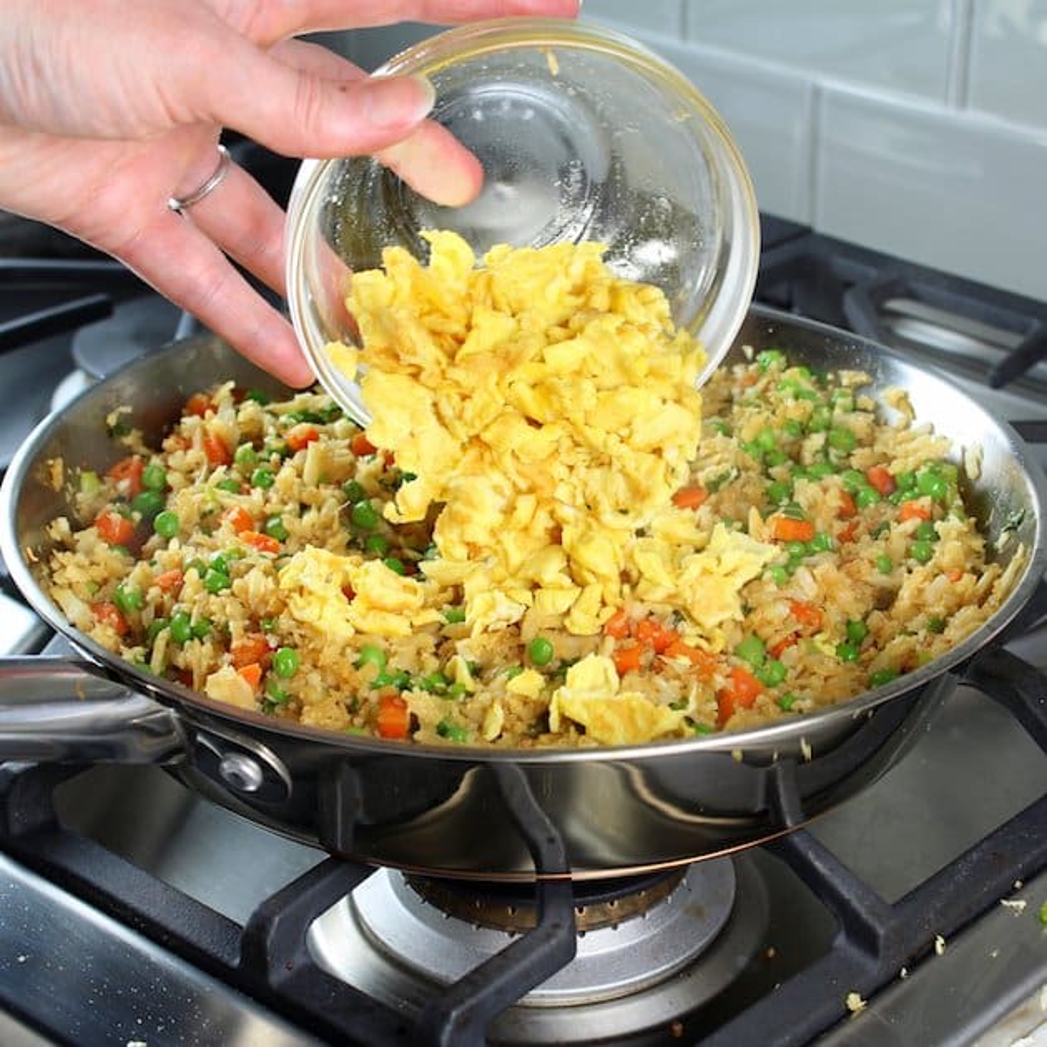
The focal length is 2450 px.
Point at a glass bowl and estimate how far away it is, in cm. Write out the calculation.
Pixel: (544, 181)
Edges: (288, 208), (740, 158)
Apparent size = sqrt((740 - 288)^2 + (208 - 158)^2) = 455 px
Physical size ≈ 10.9 cm
Depth = focal length * physical size / apparent size = 2450 * 10.9 / 455 = 58.7 cm
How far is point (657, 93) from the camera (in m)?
0.578
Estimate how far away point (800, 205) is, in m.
0.771
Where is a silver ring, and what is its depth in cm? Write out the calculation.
Pixel: (205, 186)
Edges: (175, 213), (230, 157)
Apparent size = sqrt((230 - 175)^2 + (213 - 157)^2) = 78 px
Physical size ≈ 2.1 cm
Depth = focal length * physical size / apparent size = 2450 * 2.1 / 78 = 66.0 cm
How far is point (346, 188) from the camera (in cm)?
58.5
